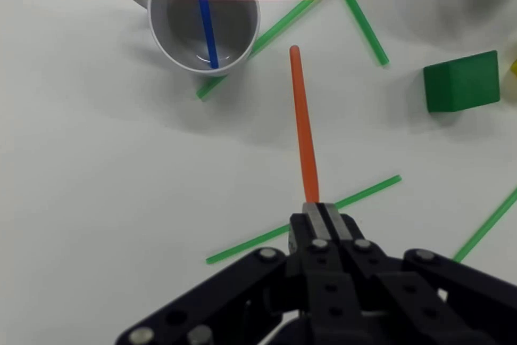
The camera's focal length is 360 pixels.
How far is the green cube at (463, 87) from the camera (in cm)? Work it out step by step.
Real span: about 4.9 cm
Edges: (457, 59), (468, 108)
Span in pixels = sqrt((468 - 457)^2 + (108 - 59)^2) = 50 px
Distance = focal length * real span / span in pixels = 360 * 4.9 / 50 = 35.3 cm
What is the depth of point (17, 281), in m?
0.453
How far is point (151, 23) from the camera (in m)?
0.300
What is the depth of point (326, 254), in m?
0.120
